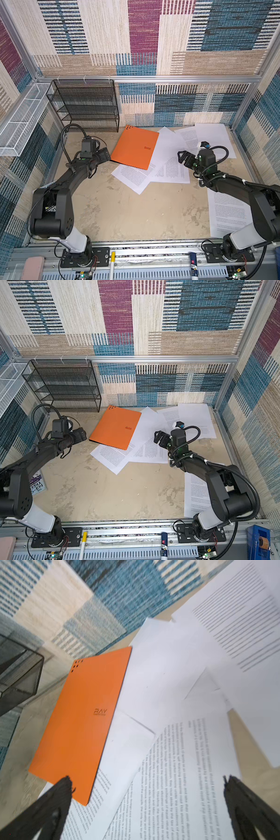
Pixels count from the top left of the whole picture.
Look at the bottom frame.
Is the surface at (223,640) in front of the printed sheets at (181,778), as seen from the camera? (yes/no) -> no
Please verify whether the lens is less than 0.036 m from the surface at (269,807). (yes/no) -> no
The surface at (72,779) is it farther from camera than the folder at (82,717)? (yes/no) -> no
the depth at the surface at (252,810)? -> I'd say 0.07 m.
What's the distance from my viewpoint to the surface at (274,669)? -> Around 0.17 m.
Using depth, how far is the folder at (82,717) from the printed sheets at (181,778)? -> Looks like 0.26 m.
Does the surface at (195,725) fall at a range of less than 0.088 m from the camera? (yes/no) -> no
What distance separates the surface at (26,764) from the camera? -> Its depth is about 0.48 m.
